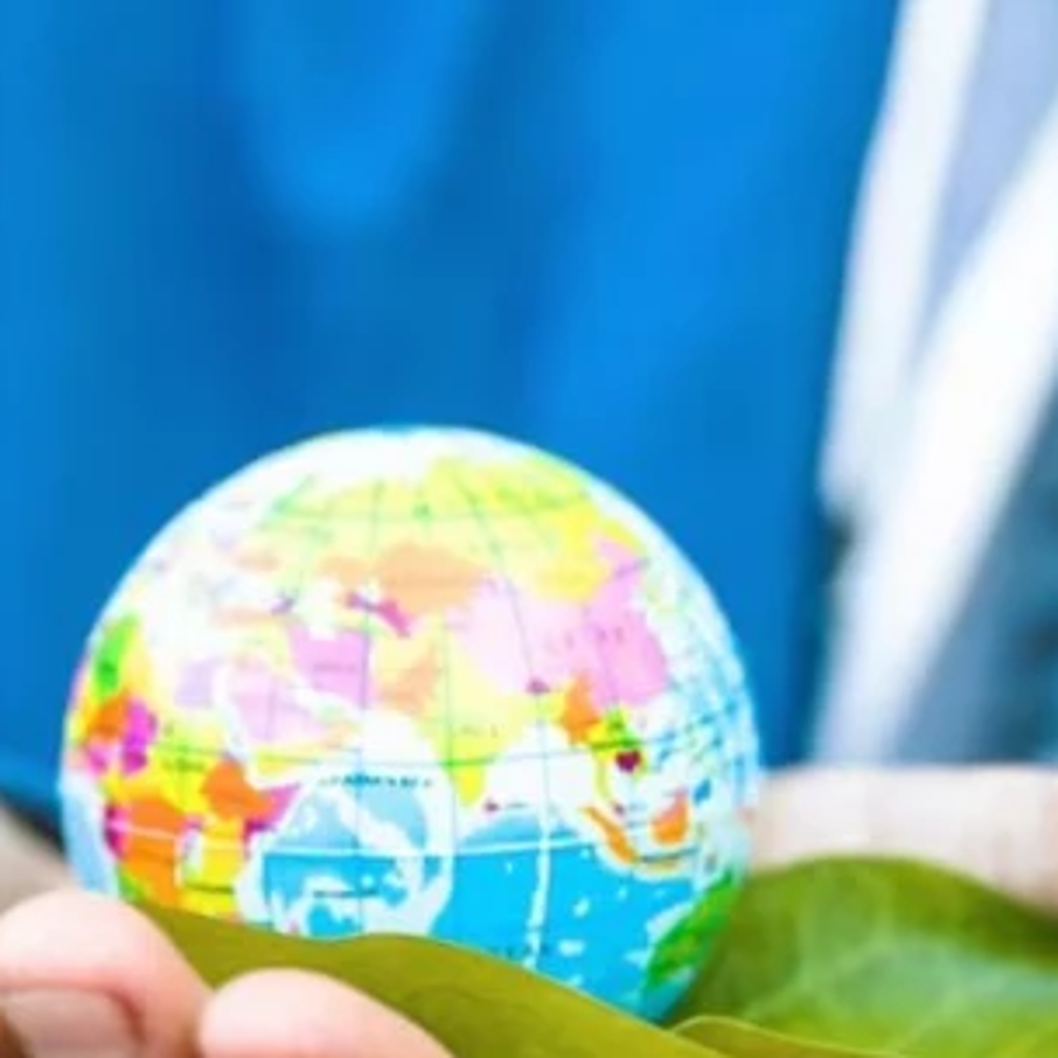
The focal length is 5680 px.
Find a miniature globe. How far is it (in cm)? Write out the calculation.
Location: (422, 715)
Edges: (88, 652), (756, 777)
Span in the image = sqrt((756 - 88)**2 + (777 - 652)**2) = 680 px
Physical span ~ 7.0 cm
Depth = focal length * physical span / span in the image = 5680 * 7.0 / 680 = 58.5 cm
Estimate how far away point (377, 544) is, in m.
0.589
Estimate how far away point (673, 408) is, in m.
0.655
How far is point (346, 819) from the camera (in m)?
0.577
